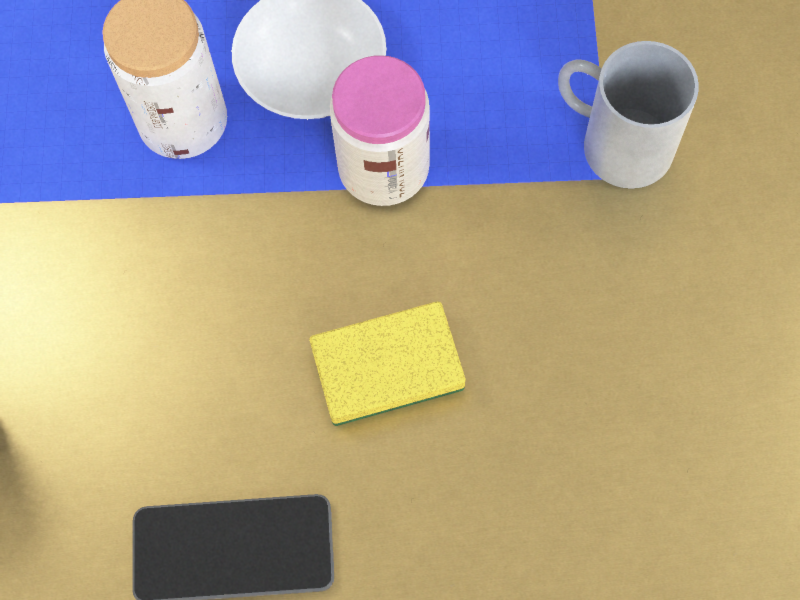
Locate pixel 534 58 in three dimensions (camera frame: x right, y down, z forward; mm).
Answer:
(122, -220, 1192)

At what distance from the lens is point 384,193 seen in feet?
3.656

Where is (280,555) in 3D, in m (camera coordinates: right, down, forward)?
(-0.094, 0.201, 1.033)

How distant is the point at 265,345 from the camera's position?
1.103 metres

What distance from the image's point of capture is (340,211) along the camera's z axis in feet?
3.756

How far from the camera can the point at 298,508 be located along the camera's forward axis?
1046 millimetres

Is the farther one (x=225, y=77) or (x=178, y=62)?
(x=225, y=77)

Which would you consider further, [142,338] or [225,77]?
[225,77]

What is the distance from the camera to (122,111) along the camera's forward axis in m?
1.182

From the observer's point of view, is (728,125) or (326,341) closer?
(326,341)

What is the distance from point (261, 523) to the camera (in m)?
1.042

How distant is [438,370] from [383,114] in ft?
0.692

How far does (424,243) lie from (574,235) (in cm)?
13.0

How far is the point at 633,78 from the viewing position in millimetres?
1118

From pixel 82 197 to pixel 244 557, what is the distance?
0.353m

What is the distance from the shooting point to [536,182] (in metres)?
1.151

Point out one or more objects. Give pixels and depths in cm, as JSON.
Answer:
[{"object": "jar", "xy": [165, 75], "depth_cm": 103.6}, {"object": "bowl", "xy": [302, 51], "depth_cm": 119.5}]

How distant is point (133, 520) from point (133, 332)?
0.531 ft
